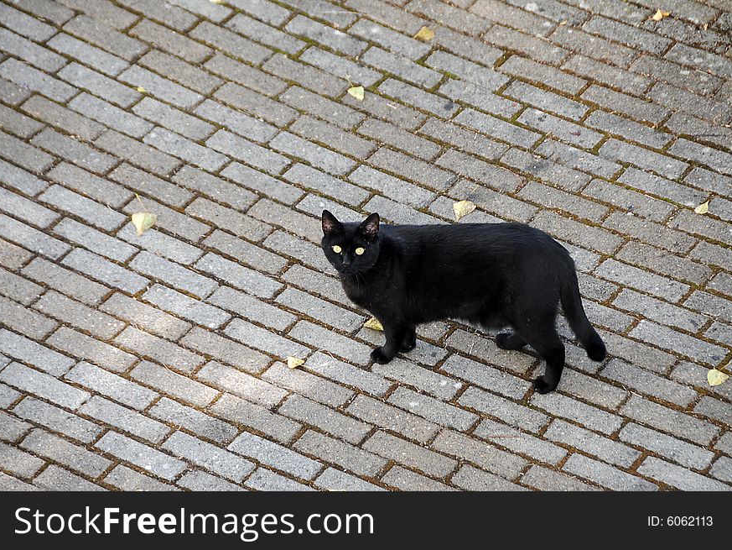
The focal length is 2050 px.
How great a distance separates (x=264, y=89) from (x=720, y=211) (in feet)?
10.5

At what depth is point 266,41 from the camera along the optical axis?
14008mm

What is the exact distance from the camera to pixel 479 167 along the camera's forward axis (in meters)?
12.6

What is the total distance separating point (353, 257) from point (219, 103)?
3.51m

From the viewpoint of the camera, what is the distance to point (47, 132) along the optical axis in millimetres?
12851

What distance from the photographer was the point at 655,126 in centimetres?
1303

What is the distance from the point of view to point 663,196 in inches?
484

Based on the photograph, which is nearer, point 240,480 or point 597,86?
point 240,480

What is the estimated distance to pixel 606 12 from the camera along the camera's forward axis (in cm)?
1438

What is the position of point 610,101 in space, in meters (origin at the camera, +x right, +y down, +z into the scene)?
(1.59, -1.13, 13.33)

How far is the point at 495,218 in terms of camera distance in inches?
475

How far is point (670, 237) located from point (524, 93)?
6.46 feet

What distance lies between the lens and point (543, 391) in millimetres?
10508

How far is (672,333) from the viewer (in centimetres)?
1095

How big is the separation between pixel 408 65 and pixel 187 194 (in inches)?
85.6

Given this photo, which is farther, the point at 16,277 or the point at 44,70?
the point at 44,70

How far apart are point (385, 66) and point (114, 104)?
1.86 meters

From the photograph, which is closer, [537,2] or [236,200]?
[236,200]

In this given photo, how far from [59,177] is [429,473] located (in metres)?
3.64

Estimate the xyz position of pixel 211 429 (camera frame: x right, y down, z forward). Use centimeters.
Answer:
(-77, 77, 1019)

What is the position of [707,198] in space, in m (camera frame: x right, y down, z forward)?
(2.04, -0.46, 12.26)
